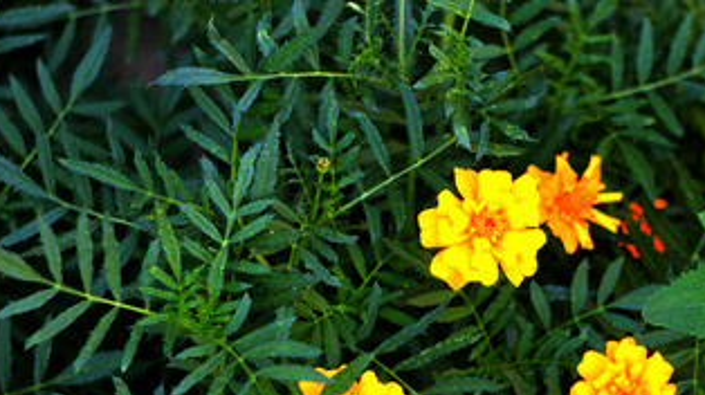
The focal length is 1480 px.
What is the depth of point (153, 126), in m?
0.657
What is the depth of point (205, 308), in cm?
50.5
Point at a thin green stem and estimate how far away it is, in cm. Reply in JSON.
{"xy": [396, 178], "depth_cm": 54.5}
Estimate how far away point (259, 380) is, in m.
0.506
